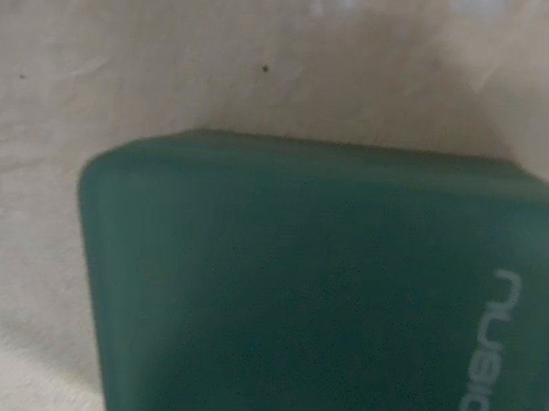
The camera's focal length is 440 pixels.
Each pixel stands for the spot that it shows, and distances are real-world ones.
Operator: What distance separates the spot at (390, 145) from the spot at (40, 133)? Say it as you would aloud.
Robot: seven centimetres
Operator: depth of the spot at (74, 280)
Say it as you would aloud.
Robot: ten centimetres
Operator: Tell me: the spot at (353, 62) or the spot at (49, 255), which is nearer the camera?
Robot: the spot at (353, 62)
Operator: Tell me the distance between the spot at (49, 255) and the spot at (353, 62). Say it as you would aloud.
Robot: seven centimetres
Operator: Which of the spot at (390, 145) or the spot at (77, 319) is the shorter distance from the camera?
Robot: the spot at (390, 145)
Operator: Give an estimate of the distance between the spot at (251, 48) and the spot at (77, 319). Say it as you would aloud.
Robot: seven centimetres
